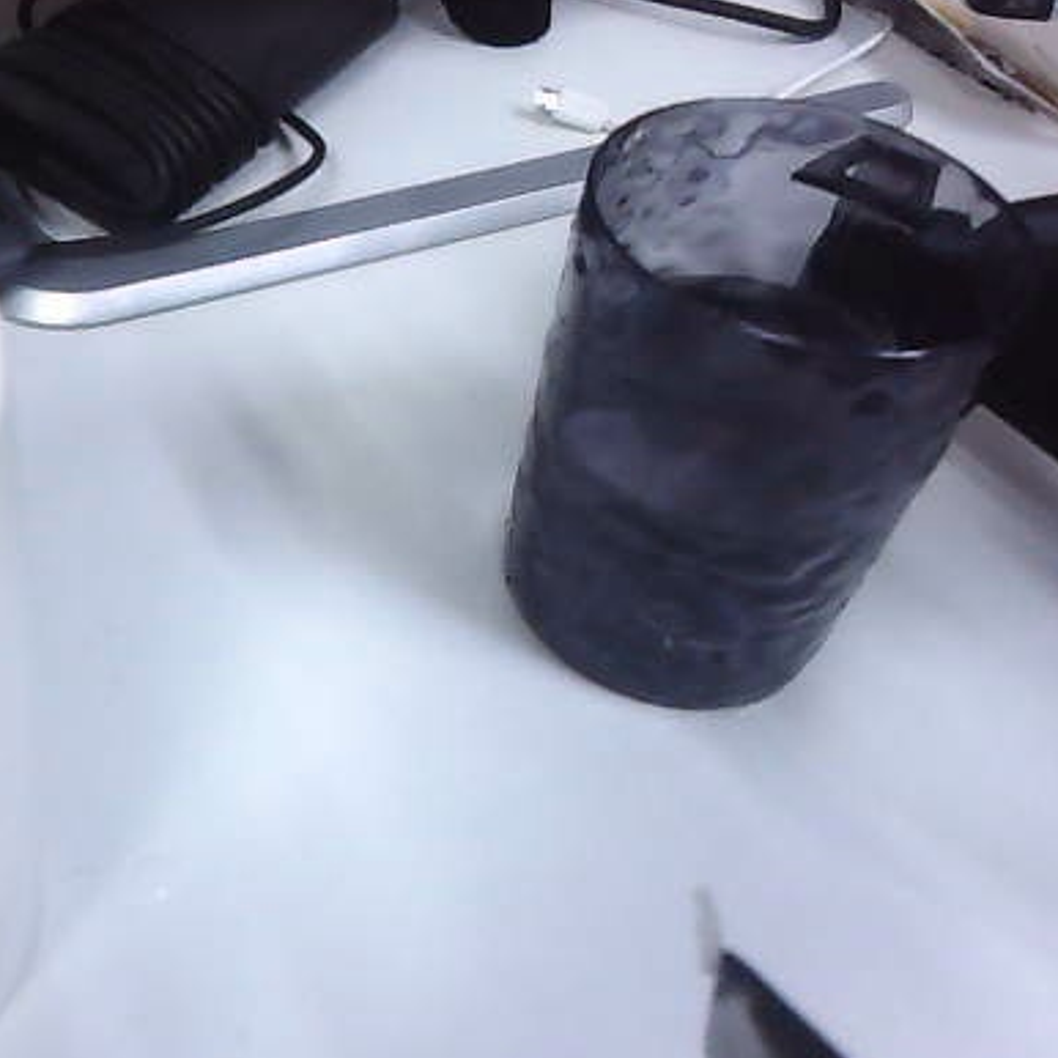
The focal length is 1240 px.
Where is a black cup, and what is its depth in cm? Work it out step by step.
Location: (796, 289)
Endpoints: (573, 667), (867, 122)
Apparent size = sqrt((867 - 573)^2 + (667 - 122)^2) = 619 px
Real size ≈ 11.6 cm
Distance from the camera = focal length * real size / apparent size = 1240 * 11.6 / 619 = 23.2 cm
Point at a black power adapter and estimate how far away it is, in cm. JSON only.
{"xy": [124, 105], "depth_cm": 34.0}
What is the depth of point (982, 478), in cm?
31.0
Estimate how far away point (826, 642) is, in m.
0.271
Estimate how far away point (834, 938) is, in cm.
22.4
